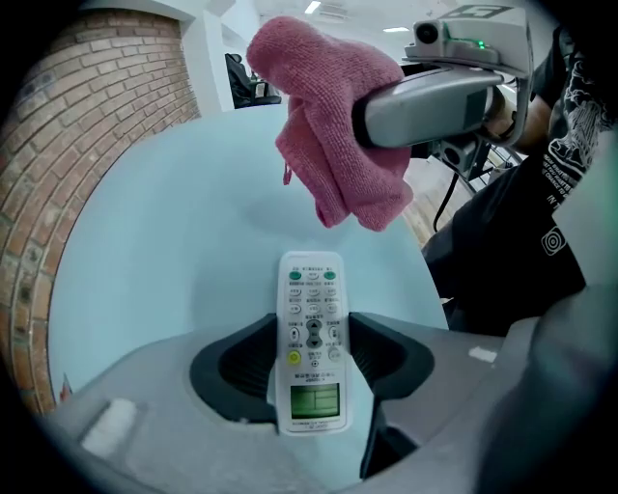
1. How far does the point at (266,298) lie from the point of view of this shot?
104 millimeters
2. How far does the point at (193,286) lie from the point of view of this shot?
102 millimeters
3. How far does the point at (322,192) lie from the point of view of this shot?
73 millimeters
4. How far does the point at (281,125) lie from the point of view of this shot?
256 millimeters
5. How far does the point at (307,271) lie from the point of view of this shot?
98 millimeters
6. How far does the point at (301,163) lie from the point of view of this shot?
63 millimeters
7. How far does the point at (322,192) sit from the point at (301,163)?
18 millimeters
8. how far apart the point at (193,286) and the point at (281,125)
327 millimeters
